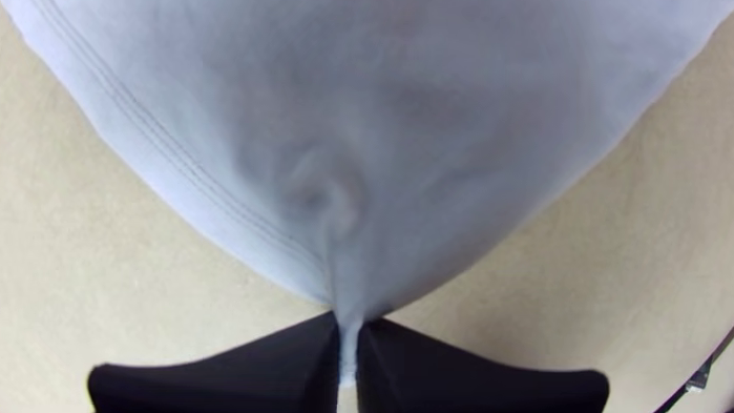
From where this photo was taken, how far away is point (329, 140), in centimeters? 9.9 centimeters.
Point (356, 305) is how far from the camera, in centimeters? 11.0 centimeters.
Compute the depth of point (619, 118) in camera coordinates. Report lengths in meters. 0.101 meters.
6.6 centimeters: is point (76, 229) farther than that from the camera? Yep.
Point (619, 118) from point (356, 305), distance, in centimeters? 11.1 centimeters.
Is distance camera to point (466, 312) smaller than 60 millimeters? Nope.
